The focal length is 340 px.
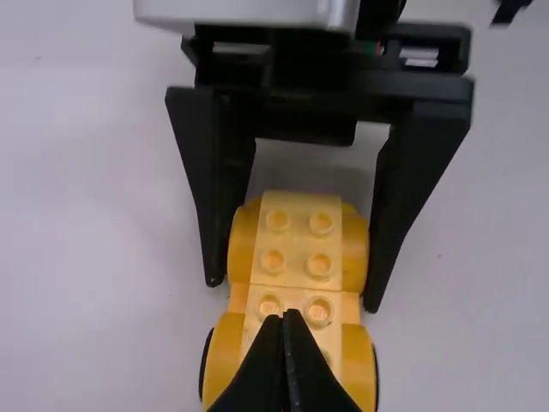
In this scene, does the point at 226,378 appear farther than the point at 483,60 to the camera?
No

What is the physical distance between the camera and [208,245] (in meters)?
0.13

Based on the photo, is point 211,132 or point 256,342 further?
point 211,132

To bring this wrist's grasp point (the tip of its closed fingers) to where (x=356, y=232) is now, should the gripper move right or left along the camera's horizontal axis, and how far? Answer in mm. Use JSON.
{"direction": "right", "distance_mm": 28}

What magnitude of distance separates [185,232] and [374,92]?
0.365ft

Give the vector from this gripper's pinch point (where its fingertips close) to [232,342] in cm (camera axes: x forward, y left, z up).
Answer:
(1.5, 1.7, -0.9)

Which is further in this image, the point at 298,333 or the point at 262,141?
the point at 262,141

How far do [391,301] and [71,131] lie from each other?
207mm

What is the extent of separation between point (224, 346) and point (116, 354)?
0.06 metres

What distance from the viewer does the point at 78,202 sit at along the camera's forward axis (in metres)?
0.18

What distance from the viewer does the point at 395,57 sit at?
10.8 centimetres

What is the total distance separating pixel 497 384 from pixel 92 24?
1.138 ft

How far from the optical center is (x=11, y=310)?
14.9cm

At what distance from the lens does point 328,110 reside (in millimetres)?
125

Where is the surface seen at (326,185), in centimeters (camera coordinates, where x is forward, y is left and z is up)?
(18.3, -2.4, 1.3)

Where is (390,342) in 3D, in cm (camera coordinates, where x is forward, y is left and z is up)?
(14.2, -4.6, -5.7)

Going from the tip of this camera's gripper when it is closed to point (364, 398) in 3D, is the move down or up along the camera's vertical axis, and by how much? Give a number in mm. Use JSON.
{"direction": "down", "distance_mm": 24}

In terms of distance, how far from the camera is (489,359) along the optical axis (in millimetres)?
138

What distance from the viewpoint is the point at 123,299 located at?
0.15 m

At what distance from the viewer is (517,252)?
0.16 m

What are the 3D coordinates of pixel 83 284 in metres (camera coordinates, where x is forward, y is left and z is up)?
(0.155, 0.093, -0.035)

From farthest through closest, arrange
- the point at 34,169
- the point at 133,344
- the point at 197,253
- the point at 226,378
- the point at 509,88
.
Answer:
the point at 509,88, the point at 34,169, the point at 197,253, the point at 133,344, the point at 226,378

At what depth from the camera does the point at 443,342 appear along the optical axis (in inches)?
5.58

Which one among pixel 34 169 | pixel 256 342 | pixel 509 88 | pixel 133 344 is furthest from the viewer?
pixel 509 88

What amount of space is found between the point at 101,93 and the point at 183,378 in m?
0.19

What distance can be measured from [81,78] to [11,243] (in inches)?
4.92

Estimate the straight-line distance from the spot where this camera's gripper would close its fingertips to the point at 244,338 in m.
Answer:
0.02
